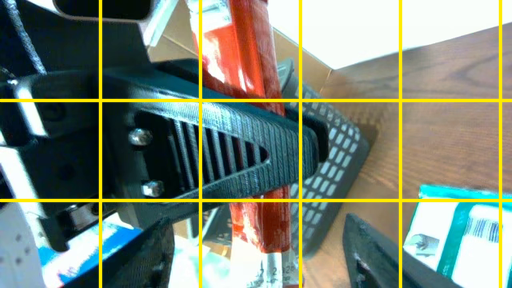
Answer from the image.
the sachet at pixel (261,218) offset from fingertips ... 0.3 centimetres to the right / 0.4 centimetres up / 0.6 centimetres forward.
